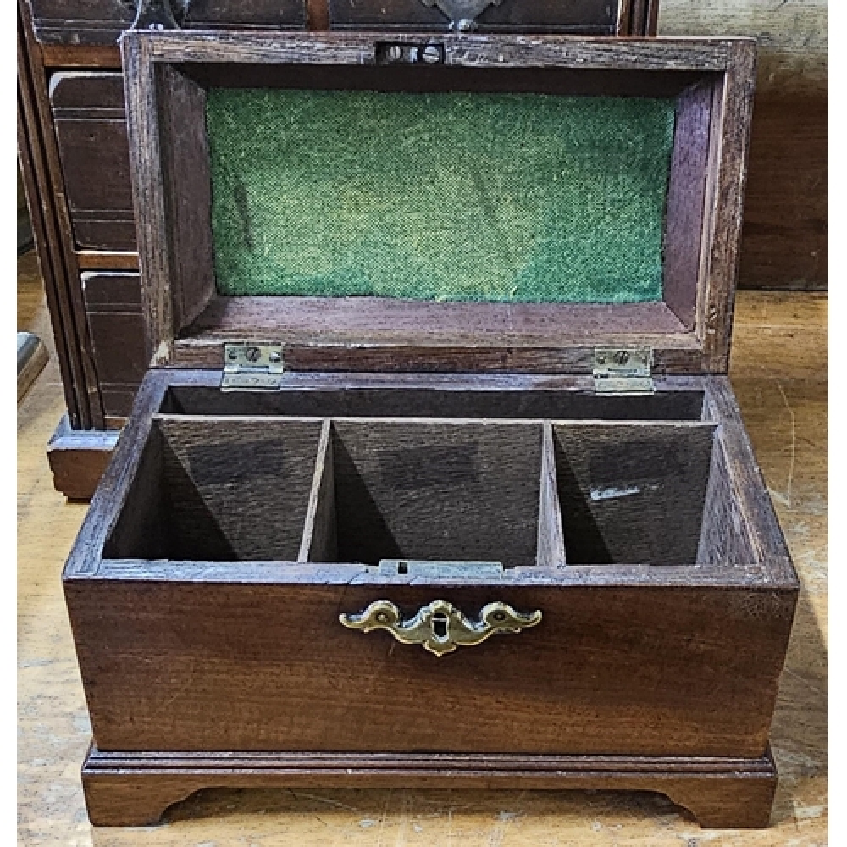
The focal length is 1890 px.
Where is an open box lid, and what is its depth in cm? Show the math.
Location: (442, 185)
Opposite edges: (138, 195), (737, 205)
Apparent size = √((737 - 138)² + (205 - 195)²) = 599 px
Physical size ≈ 23.1 cm
Depth = focal length · physical size / apparent size = 1890 · 23.1 / 599 = 72.9 cm
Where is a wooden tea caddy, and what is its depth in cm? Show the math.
Location: (431, 487)
Opposite edges: (376, 785), (519, 39)
Apparent size = √((519 - 376)² + (785 - 39)²) = 760 px
Physical size ≈ 27.4 cm
Depth = focal length · physical size / apparent size = 1890 · 27.4 / 760 = 68.1 cm
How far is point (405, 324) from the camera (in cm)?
73.1
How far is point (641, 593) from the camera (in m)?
0.611
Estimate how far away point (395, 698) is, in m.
0.628
